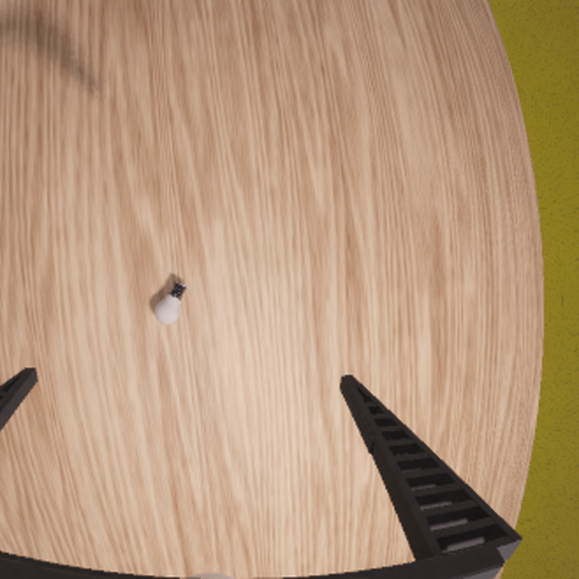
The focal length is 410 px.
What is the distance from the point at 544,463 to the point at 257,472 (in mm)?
2121

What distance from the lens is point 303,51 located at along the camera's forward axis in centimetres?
39.5

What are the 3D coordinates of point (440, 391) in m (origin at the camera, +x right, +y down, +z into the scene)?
(0.189, 0.123, 0.475)

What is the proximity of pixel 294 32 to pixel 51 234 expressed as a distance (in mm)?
331

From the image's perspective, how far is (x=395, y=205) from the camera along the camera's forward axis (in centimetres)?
43.7

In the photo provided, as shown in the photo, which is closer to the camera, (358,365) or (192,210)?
(192,210)

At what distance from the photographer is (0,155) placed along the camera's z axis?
304mm

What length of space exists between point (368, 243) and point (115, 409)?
1.003 feet

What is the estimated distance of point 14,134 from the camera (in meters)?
0.307

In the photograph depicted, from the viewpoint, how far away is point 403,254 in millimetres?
444

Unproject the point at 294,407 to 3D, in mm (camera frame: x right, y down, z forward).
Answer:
(7, 121, 413)

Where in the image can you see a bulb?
(169, 305)

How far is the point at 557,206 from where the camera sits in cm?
167.7

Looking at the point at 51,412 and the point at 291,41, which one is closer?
the point at 51,412

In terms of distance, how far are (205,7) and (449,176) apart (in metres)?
0.336

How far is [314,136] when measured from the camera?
15.86 inches

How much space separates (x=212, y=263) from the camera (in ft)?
1.236
